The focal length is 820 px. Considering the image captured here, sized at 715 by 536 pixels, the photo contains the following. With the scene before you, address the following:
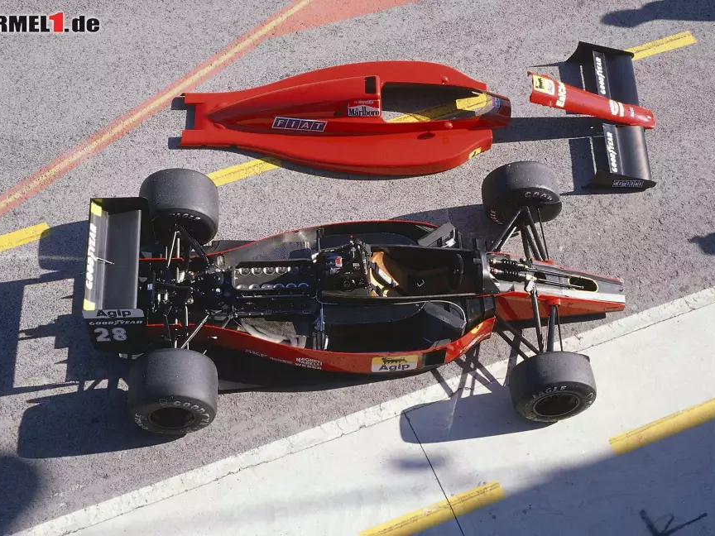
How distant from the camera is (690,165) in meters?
8.58

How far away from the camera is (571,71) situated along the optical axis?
9.30m

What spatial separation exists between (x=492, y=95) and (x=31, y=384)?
5278mm

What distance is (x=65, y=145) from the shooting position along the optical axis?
27.7 feet

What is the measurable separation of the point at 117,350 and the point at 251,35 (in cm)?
438

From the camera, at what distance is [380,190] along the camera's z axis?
8259mm

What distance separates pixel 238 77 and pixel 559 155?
141 inches

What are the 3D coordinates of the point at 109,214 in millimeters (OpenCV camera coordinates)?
(-2003, -431, 6596)

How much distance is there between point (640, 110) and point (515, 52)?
5.38 ft

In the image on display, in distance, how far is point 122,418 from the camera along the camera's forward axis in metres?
6.78

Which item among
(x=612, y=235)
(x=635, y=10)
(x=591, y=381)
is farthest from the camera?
(x=635, y=10)

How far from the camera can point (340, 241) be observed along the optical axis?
7.27 metres

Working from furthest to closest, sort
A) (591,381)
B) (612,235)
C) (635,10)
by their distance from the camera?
1. (635,10)
2. (612,235)
3. (591,381)

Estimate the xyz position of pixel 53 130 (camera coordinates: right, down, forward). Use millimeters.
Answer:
(-3182, -1441, 8537)

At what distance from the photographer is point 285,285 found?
21.9ft

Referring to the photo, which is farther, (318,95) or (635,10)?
(635,10)

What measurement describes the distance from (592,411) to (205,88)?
5.23 meters

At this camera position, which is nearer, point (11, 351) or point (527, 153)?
point (11, 351)

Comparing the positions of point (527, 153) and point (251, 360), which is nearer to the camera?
point (251, 360)

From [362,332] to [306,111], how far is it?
8.53 feet

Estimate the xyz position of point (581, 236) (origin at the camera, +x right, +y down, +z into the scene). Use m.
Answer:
(2.20, -0.31, 8.05)

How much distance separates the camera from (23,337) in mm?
7202

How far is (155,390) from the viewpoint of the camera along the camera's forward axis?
236 inches
